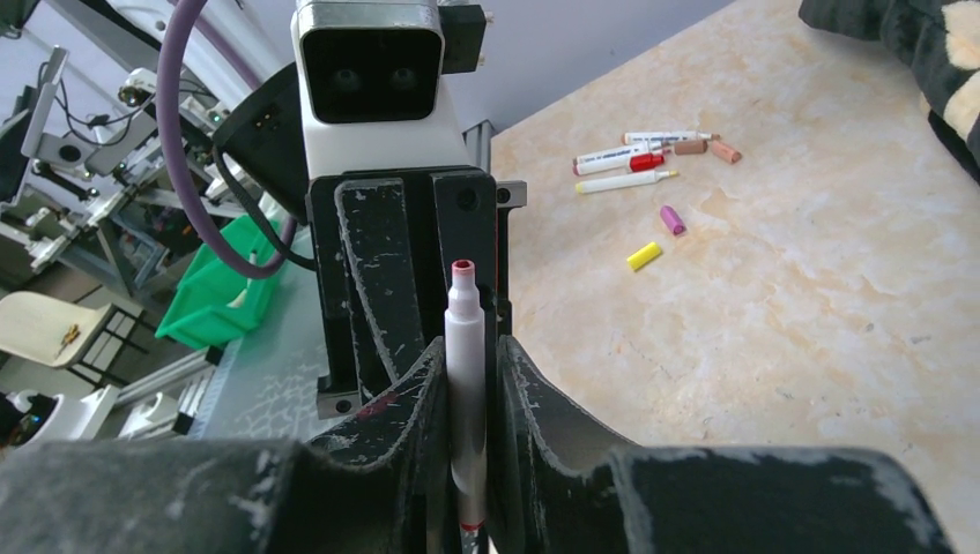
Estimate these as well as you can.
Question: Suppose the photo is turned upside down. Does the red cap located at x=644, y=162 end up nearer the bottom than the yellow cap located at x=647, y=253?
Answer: yes

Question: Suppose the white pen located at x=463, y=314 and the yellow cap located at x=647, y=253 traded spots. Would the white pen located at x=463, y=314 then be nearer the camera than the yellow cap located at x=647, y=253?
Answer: no

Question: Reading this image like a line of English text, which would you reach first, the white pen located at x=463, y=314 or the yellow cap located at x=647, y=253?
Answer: the white pen

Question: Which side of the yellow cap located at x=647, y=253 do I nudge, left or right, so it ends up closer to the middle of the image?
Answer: right

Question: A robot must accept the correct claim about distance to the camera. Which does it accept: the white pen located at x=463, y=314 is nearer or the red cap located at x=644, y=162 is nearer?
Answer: the white pen is nearer

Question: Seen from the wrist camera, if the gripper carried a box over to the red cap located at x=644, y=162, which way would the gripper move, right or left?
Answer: right

